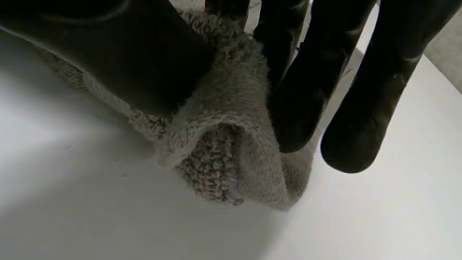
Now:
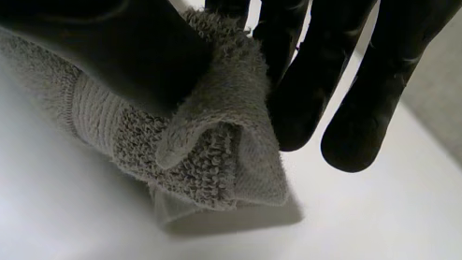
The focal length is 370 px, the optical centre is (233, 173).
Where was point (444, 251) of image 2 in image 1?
out of view
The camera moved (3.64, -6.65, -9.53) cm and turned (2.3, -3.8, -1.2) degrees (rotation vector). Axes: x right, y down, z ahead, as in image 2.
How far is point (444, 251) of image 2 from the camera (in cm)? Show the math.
Same point in image 1: out of view, so can't triangulate
Depth: about 48.7 cm
